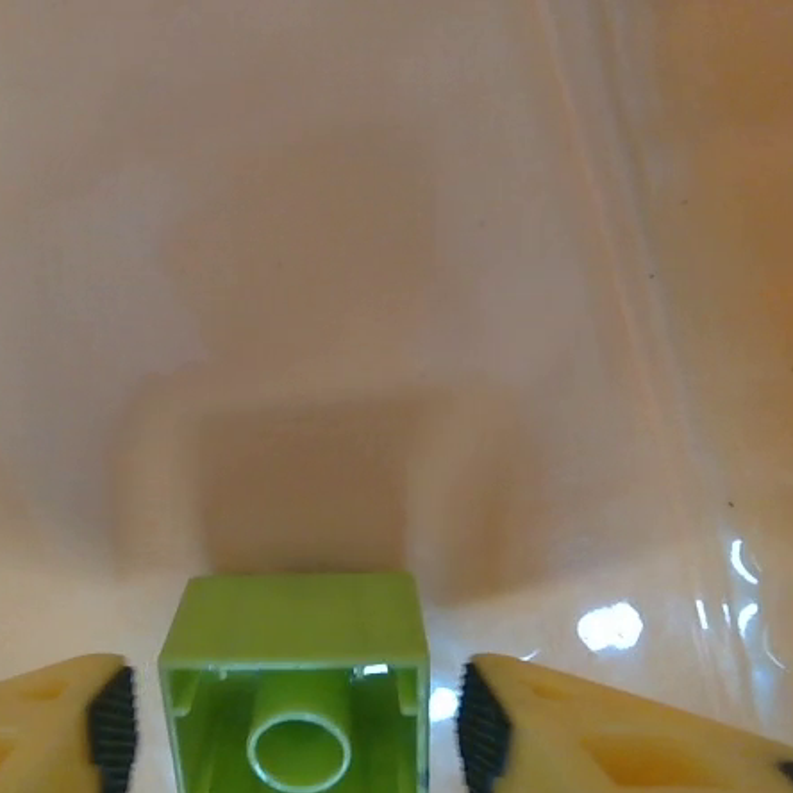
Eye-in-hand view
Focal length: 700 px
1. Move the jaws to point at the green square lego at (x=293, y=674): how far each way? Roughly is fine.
Left: 1 millimetre and up: 5 millimetres.
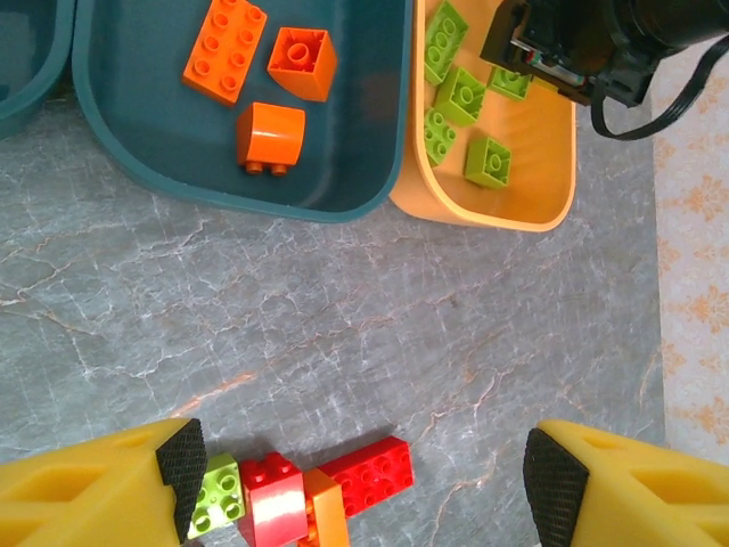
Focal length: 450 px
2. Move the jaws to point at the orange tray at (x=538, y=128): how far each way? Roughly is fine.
Right: 146 millimetres and up: 19 millimetres.
